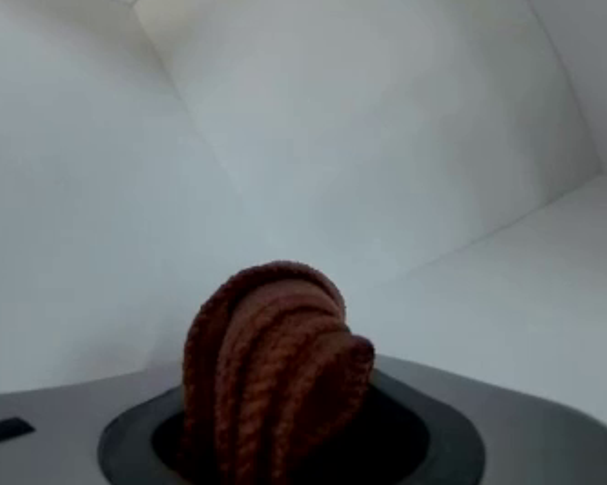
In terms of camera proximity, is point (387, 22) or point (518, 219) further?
point (518, 219)

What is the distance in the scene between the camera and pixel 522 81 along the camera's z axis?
15.8cm

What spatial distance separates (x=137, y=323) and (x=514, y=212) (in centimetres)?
28.2

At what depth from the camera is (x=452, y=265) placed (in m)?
0.210

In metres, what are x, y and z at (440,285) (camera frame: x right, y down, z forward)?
(0.104, 0.034, 0.200)

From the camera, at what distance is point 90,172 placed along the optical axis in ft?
0.446

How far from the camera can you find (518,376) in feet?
0.342

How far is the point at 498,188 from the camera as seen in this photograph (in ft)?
0.639

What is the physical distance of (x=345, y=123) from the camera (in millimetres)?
207

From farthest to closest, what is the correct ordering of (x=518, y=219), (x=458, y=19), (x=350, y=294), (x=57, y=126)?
1. (x=350, y=294)
2. (x=518, y=219)
3. (x=458, y=19)
4. (x=57, y=126)

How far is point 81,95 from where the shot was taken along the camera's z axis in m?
0.138

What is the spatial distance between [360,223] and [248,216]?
105 millimetres

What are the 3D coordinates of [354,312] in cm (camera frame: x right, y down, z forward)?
(4.4, 6.1, 23.6)

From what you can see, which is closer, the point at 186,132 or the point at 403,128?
the point at 403,128

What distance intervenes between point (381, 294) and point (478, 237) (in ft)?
0.316

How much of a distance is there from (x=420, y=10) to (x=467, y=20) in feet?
0.123

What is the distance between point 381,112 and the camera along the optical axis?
0.647ft

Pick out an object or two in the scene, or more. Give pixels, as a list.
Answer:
- rust-brown knitted cloth (274, 378)
